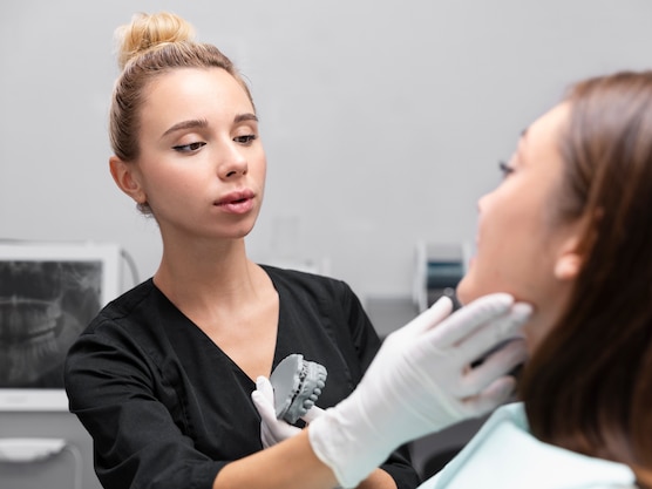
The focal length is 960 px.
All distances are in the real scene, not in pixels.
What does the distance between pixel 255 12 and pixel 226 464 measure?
2045 millimetres

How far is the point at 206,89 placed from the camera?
1429 millimetres

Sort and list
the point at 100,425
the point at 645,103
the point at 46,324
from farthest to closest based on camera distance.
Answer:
the point at 46,324 > the point at 100,425 > the point at 645,103

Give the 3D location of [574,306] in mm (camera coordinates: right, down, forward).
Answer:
(241, 60, 932)

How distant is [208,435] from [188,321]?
0.19 metres

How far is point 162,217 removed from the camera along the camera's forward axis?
148 centimetres

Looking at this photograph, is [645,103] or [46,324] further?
[46,324]

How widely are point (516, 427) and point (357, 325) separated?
1.61 ft

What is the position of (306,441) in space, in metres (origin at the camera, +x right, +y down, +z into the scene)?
(-0.02, 0.23, 1.11)

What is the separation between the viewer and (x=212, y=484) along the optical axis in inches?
46.2

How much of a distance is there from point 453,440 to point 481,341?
2127 mm

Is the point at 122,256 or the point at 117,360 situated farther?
the point at 122,256

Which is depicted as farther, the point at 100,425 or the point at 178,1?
the point at 178,1

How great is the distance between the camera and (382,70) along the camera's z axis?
9.85 ft

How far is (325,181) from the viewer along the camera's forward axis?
9.93 ft

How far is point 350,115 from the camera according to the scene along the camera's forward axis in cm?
301

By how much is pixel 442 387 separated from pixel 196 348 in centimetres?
52

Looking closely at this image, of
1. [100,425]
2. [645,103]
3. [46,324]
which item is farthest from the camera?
[46,324]

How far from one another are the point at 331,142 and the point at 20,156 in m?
0.96

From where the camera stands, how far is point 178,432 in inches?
49.8

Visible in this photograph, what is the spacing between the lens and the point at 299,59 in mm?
2992

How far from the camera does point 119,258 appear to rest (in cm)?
268

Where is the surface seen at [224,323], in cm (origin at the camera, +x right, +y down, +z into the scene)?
(-16, 12, 147)
